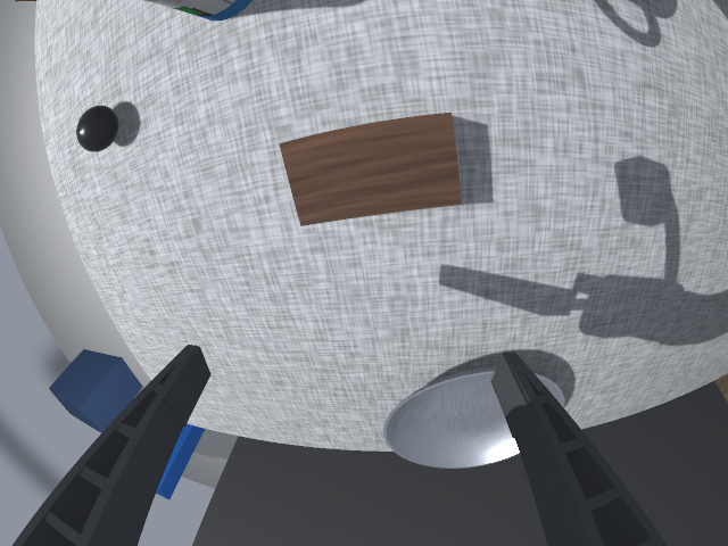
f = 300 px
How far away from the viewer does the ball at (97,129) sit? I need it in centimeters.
14.5 centimeters
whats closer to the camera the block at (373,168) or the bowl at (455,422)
the block
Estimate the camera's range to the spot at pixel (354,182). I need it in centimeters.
15.1 centimeters
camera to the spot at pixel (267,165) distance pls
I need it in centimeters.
18.3 centimeters
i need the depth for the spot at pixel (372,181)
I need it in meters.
0.149 meters
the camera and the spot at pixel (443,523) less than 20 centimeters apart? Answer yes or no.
no
